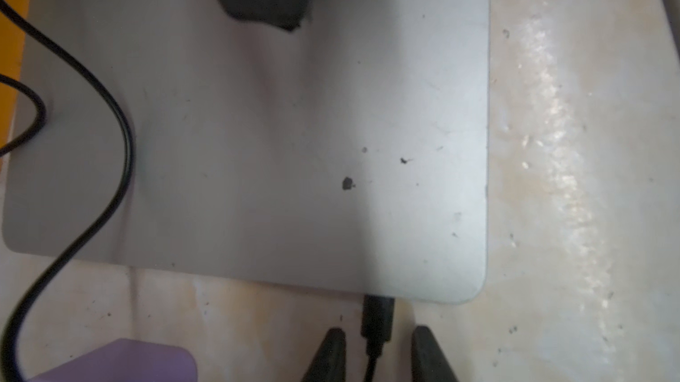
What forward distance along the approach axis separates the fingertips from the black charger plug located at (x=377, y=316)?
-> 0.009 m
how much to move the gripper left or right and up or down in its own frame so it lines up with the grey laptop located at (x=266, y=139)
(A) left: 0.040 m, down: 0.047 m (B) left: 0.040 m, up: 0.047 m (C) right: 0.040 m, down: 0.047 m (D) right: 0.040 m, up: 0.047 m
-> B
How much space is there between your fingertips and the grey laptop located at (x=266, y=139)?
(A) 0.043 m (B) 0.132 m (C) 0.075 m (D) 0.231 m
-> C
